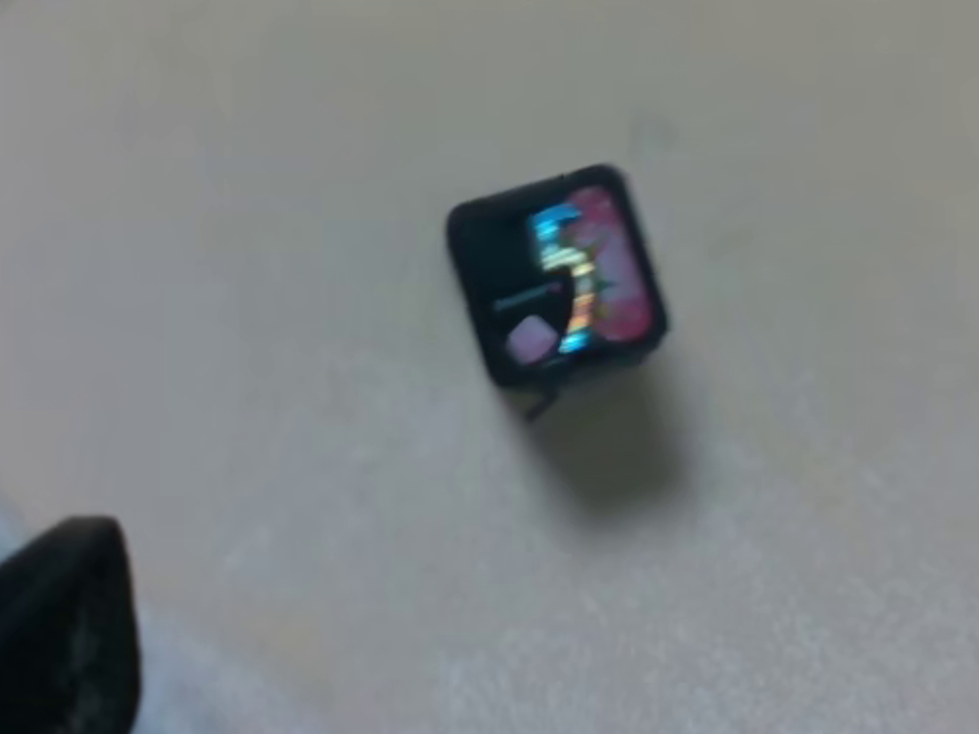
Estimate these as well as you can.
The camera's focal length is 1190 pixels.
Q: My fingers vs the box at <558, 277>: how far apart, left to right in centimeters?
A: 0.4 centimeters left.
